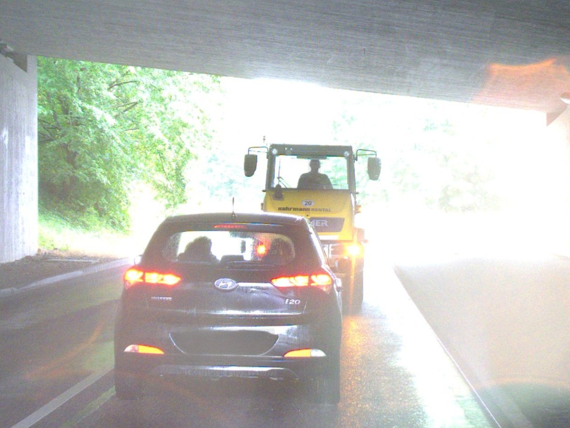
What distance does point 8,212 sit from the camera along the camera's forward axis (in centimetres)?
3560

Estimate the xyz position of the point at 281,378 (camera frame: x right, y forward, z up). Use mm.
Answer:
(-24, 11243, -1159)

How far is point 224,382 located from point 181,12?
74.1 ft

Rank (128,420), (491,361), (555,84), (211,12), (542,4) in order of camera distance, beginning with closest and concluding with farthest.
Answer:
(128,420) < (491,361) < (542,4) < (211,12) < (555,84)

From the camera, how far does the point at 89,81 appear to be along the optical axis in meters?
45.1

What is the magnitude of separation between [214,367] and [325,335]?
2.67 feet

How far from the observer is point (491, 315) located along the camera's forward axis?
20.9 meters

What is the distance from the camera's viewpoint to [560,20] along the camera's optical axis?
107 feet

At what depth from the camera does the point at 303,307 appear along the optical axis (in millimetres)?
11208

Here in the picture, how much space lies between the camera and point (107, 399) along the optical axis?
36.8ft

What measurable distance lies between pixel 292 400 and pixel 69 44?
27.4m

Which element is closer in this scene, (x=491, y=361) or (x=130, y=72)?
(x=491, y=361)

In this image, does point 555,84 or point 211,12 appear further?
point 555,84

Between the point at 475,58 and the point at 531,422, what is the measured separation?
28152 mm

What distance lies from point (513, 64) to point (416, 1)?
8382 millimetres

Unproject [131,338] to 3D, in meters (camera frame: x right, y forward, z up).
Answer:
(-1.09, 11.25, -0.88)

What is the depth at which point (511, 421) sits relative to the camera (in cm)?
1107

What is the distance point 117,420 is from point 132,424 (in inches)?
9.0

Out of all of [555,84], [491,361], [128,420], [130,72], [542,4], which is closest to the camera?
[128,420]

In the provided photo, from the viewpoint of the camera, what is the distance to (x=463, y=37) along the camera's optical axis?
35012 millimetres

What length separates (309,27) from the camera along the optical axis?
3428cm

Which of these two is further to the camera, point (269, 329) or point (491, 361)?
point (491, 361)

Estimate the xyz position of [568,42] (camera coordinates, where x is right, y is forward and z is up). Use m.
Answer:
(6.30, 35.21, 3.78)
